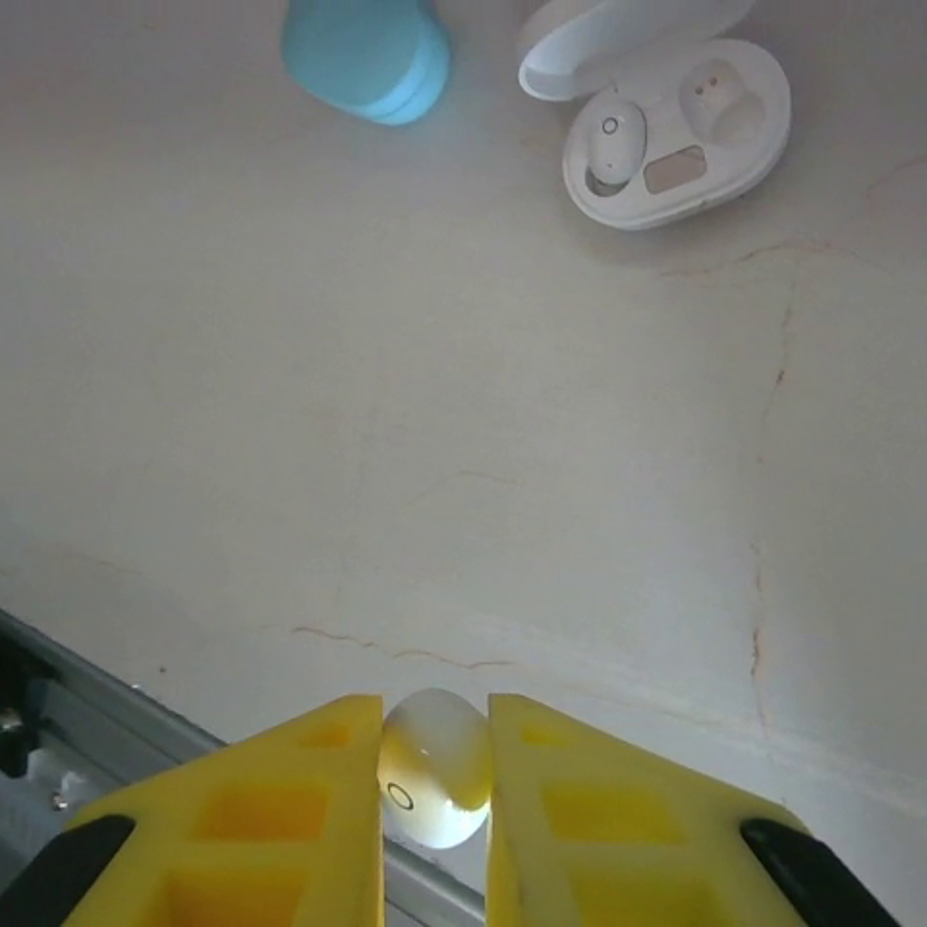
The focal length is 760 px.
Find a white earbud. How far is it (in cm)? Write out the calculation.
Location: (435, 771)
Endpoints: (434, 688), (434, 848)
Span in the image = 848 - 688 = 160 px
True span ≈ 2.0 cm
Depth = focal length × true span / span in the image = 760 × 2.0 / 160 = 9.5 cm
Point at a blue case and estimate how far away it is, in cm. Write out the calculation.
Location: (367, 55)
Endpoints: (284, 62), (449, 62)
Span in the image = 449 - 284 = 165 px
True span ≈ 5.6 cm
Depth = focal length × true span / span in the image = 760 × 5.6 / 165 = 25.8 cm
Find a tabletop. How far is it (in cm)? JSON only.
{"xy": [394, 427], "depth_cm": 27.3}
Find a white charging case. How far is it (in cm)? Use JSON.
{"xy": [663, 126], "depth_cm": 19.9}
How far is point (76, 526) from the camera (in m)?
0.377
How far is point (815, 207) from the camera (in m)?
0.198
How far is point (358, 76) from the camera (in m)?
0.241
